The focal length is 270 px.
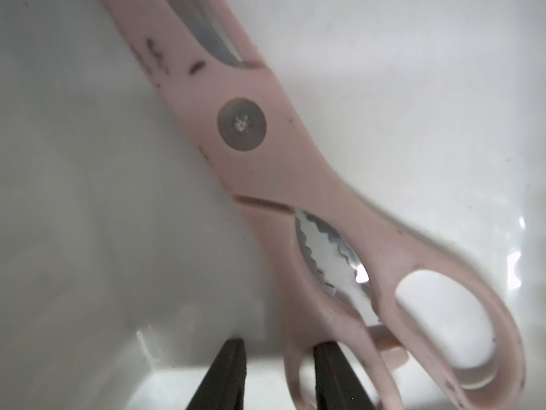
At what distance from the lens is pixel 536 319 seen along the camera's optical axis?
0.288 feet

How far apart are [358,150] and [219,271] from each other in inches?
2.10

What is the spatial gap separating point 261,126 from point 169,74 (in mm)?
25

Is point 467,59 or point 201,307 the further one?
point 201,307

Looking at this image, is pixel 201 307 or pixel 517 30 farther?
pixel 201 307

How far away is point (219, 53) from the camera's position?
65 millimetres

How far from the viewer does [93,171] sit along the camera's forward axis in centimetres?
7.4

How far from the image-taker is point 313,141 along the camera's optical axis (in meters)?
0.073

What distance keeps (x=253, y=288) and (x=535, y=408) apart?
105mm

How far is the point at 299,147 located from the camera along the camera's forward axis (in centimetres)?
7.1

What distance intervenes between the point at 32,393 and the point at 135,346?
0.027m

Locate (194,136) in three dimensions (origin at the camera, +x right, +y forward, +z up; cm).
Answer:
(-2.0, 6.9, 1.7)

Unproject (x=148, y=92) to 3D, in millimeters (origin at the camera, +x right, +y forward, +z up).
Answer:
(-32, 68, 27)

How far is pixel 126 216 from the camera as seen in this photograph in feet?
0.257

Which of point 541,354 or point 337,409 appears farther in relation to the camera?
point 541,354

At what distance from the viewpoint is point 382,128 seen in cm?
7.3

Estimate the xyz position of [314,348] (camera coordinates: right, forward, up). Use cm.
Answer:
(1.3, 8.7, -4.2)

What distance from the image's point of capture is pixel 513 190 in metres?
0.077

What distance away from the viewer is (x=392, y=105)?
0.071 meters

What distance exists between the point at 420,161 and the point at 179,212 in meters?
0.069

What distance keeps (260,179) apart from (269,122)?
1.4 centimetres
